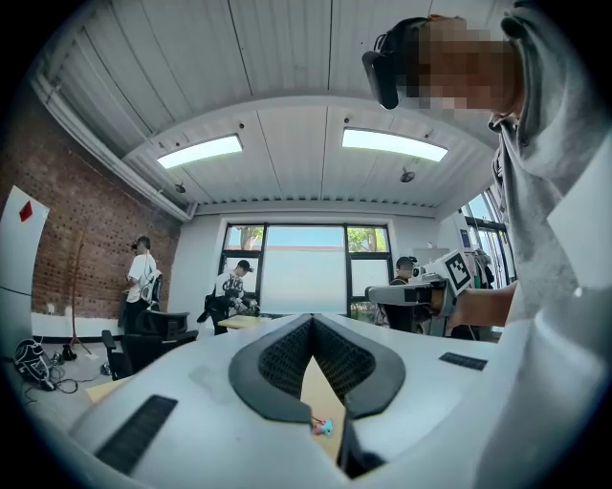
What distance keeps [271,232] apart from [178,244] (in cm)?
223.5

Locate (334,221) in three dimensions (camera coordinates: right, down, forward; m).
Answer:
(0.492, -0.462, 2.954)

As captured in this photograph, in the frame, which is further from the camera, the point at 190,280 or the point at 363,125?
the point at 190,280

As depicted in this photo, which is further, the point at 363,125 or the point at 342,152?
the point at 342,152

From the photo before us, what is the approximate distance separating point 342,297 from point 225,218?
292.3cm

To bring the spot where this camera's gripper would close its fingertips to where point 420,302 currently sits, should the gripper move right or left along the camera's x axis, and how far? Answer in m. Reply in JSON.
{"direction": "right", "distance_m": 0.158}

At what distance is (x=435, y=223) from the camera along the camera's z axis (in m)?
2.772

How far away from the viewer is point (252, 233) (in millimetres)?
3022

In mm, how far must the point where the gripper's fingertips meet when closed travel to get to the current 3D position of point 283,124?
1844

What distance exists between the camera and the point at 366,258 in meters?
2.820

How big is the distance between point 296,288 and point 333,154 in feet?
7.637

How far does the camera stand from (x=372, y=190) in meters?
2.404

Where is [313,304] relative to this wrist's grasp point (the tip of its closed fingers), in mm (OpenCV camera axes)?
(43, 1096, 2494)

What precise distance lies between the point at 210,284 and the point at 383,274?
11.312ft

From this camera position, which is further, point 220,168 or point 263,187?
point 263,187

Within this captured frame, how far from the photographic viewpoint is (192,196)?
96.80 inches

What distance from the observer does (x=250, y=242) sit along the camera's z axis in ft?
9.744

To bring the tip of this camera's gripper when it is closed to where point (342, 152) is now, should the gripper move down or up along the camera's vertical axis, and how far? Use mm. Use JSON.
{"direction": "up", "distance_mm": 1237}

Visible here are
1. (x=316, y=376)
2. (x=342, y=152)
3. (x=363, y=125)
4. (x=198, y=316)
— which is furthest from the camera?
(x=198, y=316)

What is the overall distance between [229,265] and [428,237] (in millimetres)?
4357

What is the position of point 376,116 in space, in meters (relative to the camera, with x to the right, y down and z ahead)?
(0.694, -1.348, 1.156)

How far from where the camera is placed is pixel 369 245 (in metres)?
2.928

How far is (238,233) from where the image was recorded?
303.8 cm

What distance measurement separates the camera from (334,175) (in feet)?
6.880

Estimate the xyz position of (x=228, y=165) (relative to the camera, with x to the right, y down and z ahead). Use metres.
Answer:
(-1.224, -1.158, 1.835)

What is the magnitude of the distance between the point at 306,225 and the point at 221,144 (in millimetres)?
2154

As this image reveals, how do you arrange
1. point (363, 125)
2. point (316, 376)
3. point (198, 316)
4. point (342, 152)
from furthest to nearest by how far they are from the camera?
point (198, 316)
point (342, 152)
point (363, 125)
point (316, 376)
